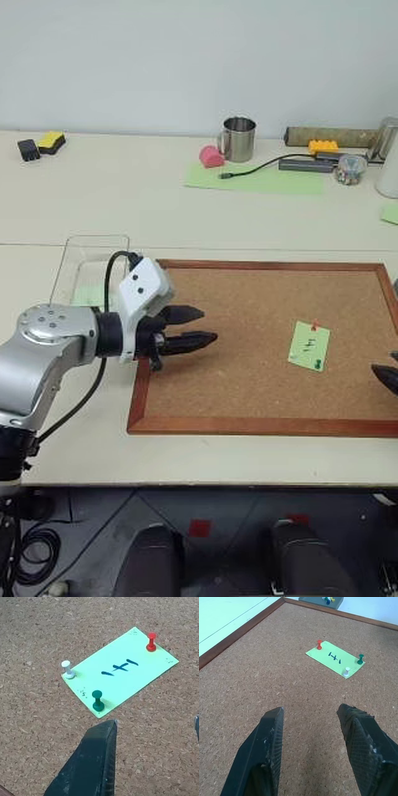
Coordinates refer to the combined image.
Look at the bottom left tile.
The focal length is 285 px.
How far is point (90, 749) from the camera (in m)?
0.075
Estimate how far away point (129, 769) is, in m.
0.166
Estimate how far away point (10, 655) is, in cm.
22.3
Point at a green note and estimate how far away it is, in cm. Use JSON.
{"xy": [118, 673], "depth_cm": 20.6}
